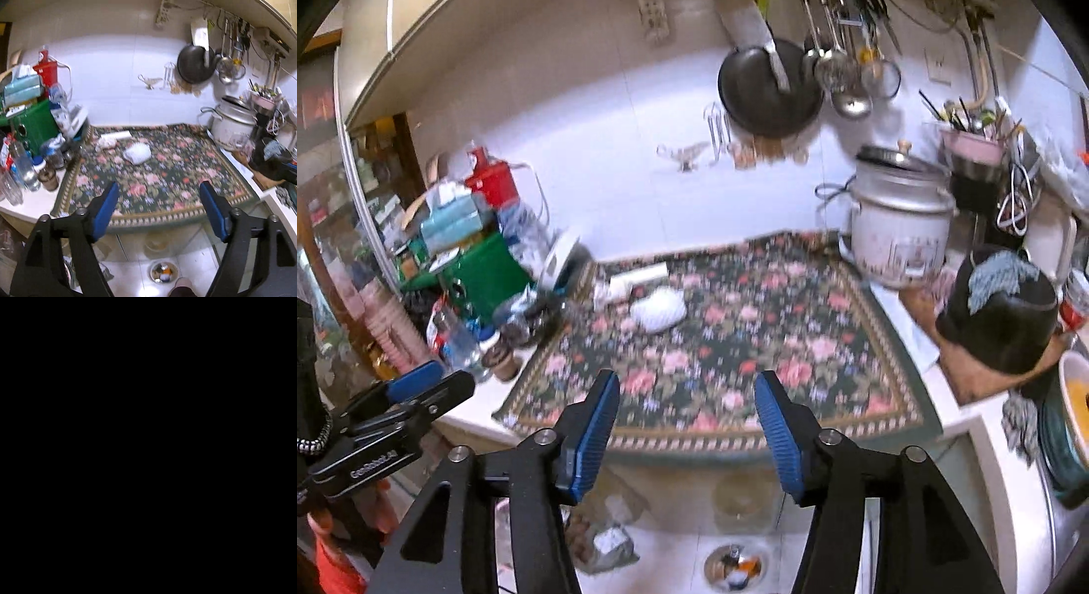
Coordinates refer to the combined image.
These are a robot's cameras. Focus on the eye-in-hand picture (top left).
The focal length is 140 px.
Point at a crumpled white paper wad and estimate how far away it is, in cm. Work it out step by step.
Position in the image: (137, 154)
Opposite edges: (125, 159), (149, 147)
Size in the image = √((149 − 125)² + (159 − 147)²) = 27 px
Physical size ≈ 12.1 cm
Distance = focal length × physical size / size in the image = 140 × 12.1 / 27 = 62.7 cm
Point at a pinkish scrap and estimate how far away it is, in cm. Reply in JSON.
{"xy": [107, 143], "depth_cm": 66.6}
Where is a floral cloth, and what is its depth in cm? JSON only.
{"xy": [159, 183], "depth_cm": 53.4}
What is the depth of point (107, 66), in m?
0.556
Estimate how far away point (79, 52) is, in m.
0.449
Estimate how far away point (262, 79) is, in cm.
70.2
